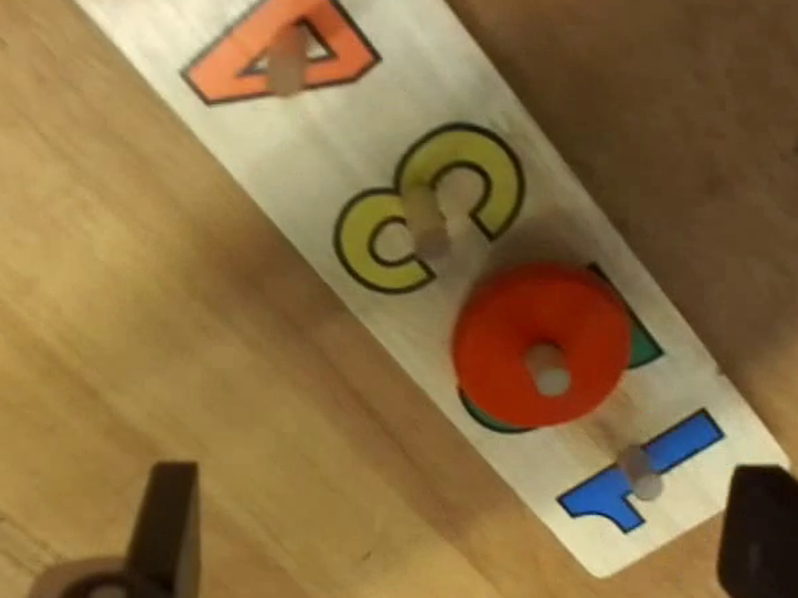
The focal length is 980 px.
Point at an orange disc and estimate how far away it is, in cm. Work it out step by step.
Pixel: (540, 305)
Edge pixels: (453, 345), (631, 345)
Apparent size = 631 − 453 = 178 px
True size ≈ 3.8 cm
Distance = focal length × true size / apparent size = 980 × 3.8 / 178 = 20.9 cm
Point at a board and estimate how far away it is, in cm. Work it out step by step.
Pixel: (403, 114)
Edge pixels: (293, 244), (493, 67)
Apparent size = √((493 − 293)² + (244 − 67)²) = 267 px
True size ≈ 5.6 cm
Distance = focal length × true size / apparent size = 980 × 5.6 / 267 = 20.6 cm
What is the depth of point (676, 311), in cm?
22.2
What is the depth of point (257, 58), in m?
0.201
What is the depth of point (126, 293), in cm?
22.8
